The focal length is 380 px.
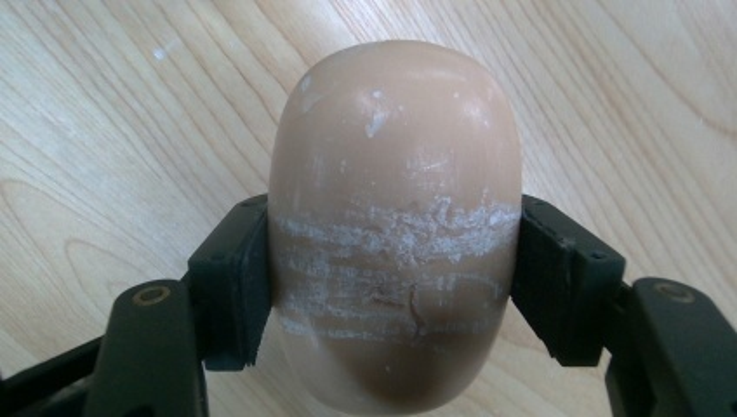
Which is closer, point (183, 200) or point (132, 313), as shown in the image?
point (132, 313)

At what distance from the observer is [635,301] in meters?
0.063

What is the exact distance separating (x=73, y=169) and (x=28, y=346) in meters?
0.076

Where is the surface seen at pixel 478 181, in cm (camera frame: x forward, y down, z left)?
(6.3, -0.5, -1.9)

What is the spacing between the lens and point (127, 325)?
0.058 metres

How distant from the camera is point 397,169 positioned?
6.2 centimetres

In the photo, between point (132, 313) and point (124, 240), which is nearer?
point (132, 313)

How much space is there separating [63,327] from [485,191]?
17.1 cm

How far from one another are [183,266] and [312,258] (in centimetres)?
9.5

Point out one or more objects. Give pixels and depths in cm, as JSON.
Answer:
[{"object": "tan oval soap bar", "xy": [395, 228], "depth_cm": 6.5}, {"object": "table", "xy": [106, 96], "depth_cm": 12.9}]

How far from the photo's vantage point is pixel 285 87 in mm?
131

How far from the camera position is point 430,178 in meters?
0.061

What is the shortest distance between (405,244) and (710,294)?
161 millimetres

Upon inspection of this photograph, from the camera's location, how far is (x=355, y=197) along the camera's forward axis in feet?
0.213

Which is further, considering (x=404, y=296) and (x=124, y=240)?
(x=124, y=240)

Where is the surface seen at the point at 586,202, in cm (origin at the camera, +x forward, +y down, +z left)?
(14.3, -0.3, -8.3)

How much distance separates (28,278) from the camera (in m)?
0.143

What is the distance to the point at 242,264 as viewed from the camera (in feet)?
0.216
